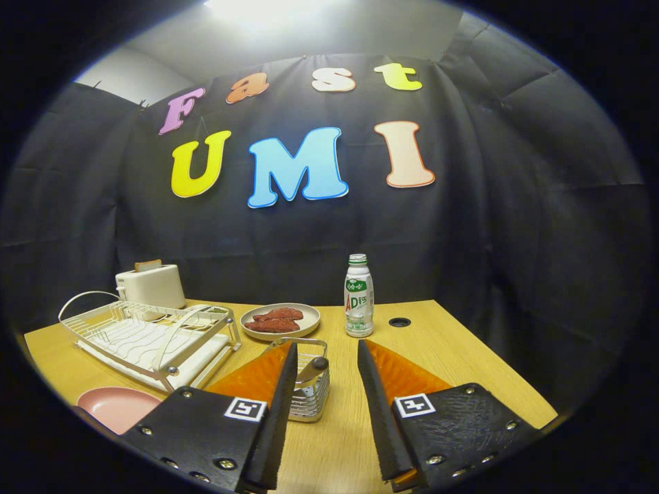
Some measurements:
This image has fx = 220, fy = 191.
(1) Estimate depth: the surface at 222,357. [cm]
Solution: approx. 32.0 cm
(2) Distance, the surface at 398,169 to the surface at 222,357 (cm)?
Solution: approx. 71.0 cm
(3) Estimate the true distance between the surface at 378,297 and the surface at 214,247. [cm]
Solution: approx. 56.9 cm
